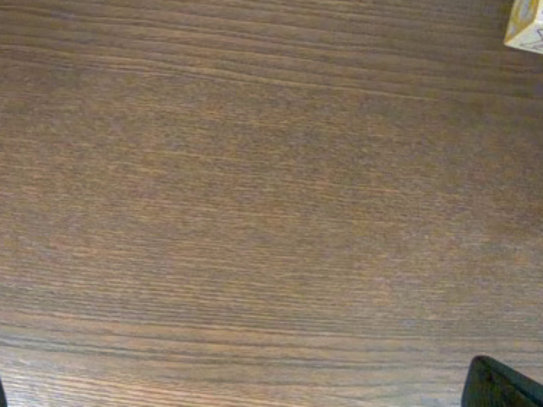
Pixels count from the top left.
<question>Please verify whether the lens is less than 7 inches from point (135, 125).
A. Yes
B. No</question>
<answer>B</answer>
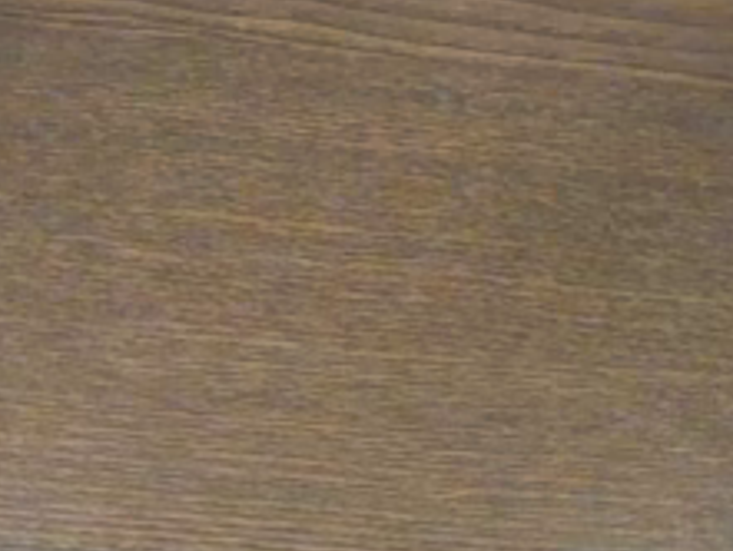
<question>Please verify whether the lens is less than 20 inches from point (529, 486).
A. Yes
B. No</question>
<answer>A</answer>
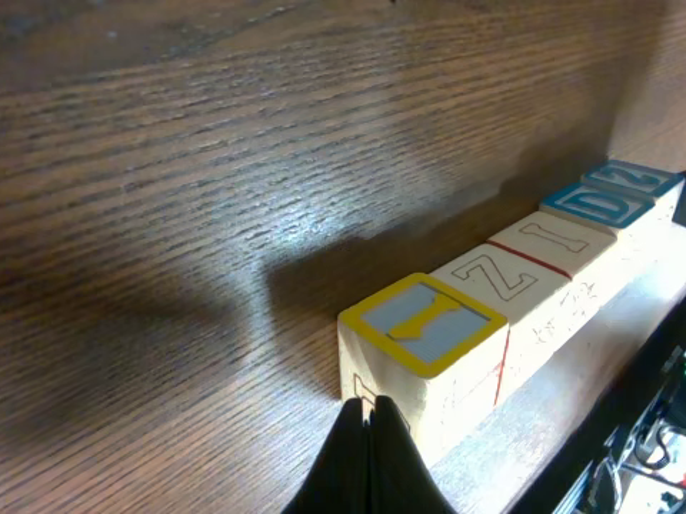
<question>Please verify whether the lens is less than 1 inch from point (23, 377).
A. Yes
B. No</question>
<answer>B</answer>
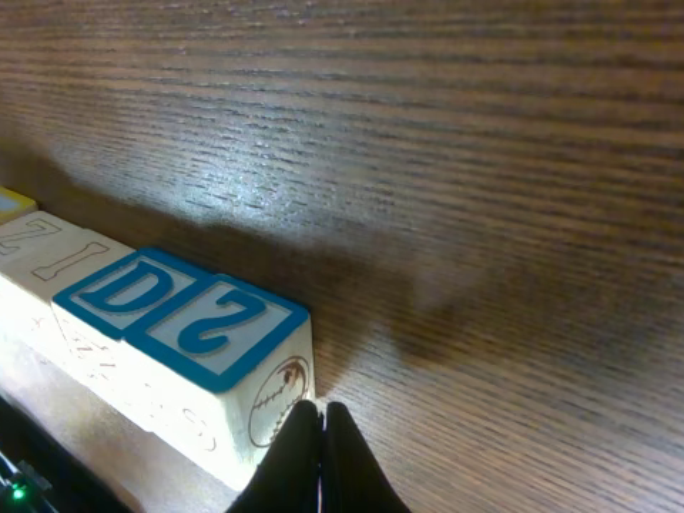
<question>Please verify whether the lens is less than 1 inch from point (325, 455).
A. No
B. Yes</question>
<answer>A</answer>
